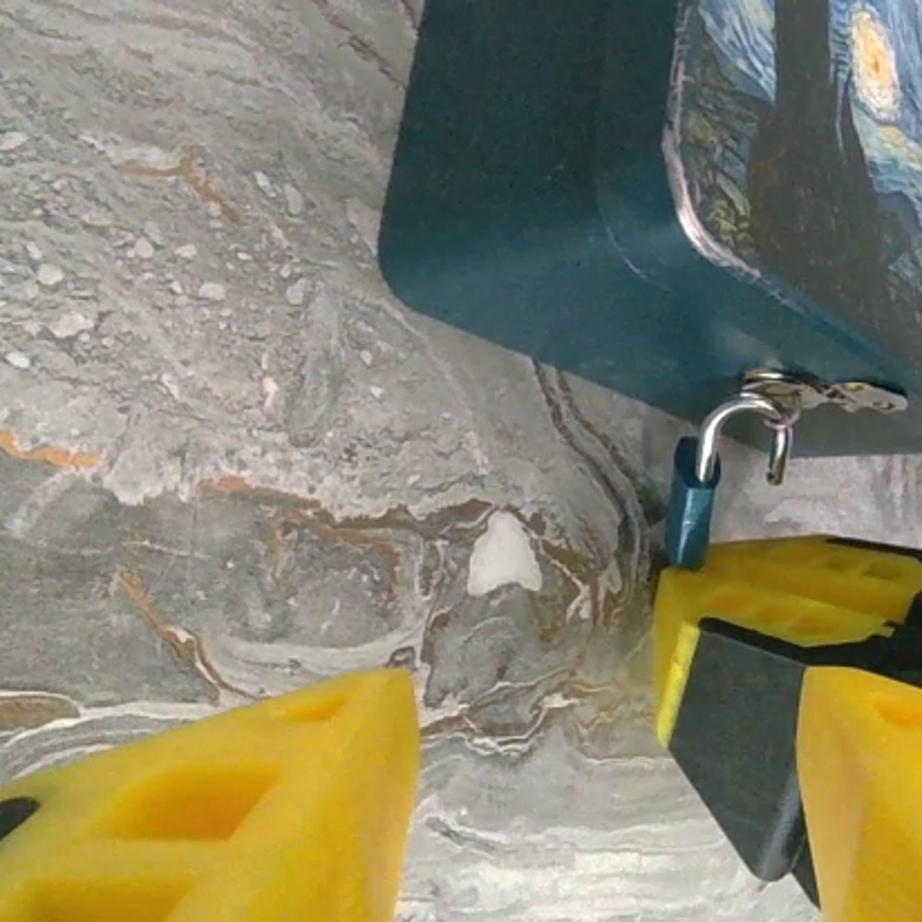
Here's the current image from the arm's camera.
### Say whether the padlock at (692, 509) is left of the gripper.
Nope.

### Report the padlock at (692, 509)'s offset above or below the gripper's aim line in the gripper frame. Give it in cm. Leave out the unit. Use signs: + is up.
-4.2

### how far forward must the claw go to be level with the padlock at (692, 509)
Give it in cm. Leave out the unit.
10.0

